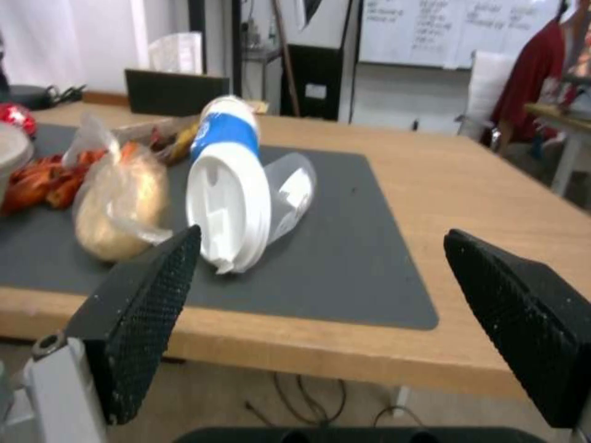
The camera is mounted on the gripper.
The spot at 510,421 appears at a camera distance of 1059 mm.
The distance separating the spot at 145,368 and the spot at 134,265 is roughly 22 mm.
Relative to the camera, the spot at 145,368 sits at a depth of 80 mm.
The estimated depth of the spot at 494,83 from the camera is 1792 mm.
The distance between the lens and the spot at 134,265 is 87 mm.
